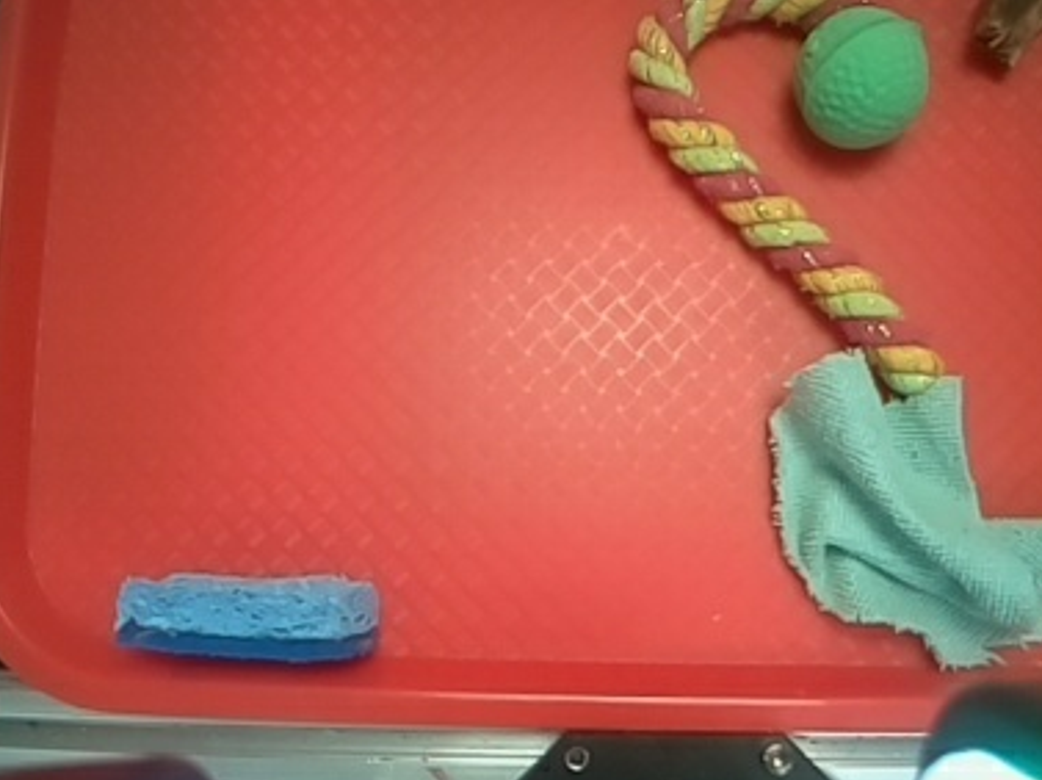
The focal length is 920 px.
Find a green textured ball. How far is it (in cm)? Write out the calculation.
Location: (866, 78)
Edges: (862, 6), (862, 150)
Span in pixels = 150 − 6 = 144 px
Actual span ≈ 4.2 cm
Distance from the camera = focal length × actual span ÷ span in pixels = 920 × 4.2 ÷ 144 = 26.8 cm
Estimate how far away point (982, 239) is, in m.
0.299
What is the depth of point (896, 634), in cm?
28.8
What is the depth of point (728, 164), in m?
0.283
